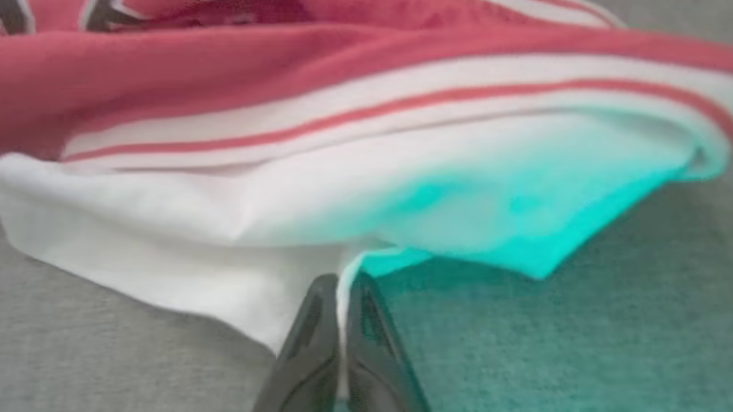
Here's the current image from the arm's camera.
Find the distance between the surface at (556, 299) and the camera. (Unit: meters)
Roughly 0.096 m.
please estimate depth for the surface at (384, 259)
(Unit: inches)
The camera is 3.9 in from the surface at (384, 259).
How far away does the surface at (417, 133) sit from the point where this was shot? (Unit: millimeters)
Looks like 94 mm.
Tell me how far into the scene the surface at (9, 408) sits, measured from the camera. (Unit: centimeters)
The depth is 10.2 cm.
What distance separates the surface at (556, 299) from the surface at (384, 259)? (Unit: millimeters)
Looks like 36 mm.
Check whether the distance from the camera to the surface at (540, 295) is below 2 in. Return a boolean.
false
